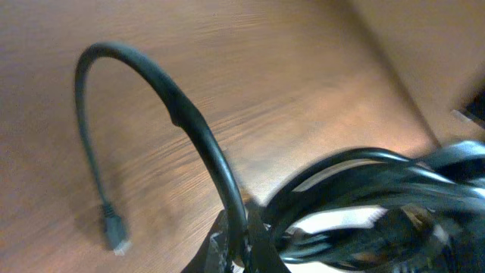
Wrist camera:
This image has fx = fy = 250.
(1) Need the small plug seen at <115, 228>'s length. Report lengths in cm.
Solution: ~5.2 cm
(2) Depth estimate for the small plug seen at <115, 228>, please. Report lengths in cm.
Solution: ~23.7 cm
